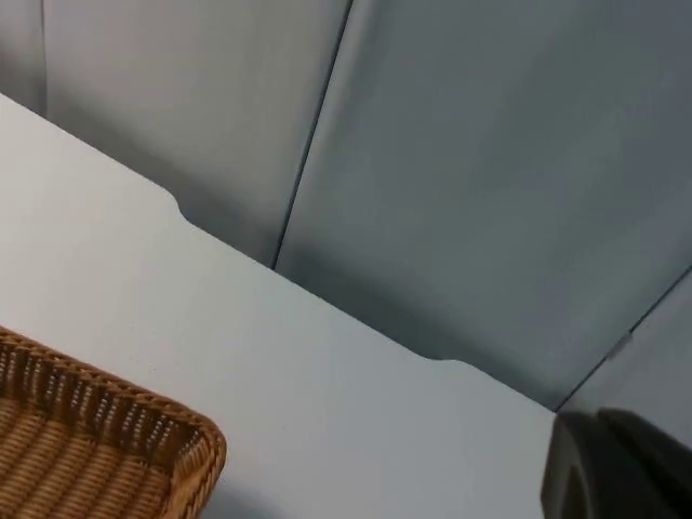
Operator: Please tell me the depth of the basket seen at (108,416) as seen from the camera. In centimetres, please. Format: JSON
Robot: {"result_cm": 58.5}
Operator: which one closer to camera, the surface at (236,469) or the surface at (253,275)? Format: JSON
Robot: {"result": "surface at (236,469)"}
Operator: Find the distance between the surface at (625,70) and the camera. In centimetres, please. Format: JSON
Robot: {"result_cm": 56.5}
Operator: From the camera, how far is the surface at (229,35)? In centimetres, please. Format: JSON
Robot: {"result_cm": 73.6}
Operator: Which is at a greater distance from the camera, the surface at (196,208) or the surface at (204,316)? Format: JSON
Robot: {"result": "surface at (196,208)"}
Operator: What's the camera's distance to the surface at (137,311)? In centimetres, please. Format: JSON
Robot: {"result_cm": 72.0}
